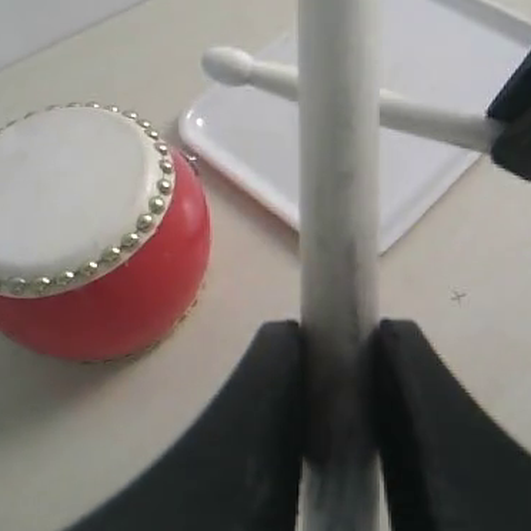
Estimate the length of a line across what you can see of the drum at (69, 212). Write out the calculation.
Real size ≈ 14.7 cm
Endpoints: (23, 120), (138, 351)
Size in the image = √((138 - 23)² + (351 - 120)²) = 258 px
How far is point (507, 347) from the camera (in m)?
0.408
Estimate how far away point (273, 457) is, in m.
0.078
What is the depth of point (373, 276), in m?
0.113
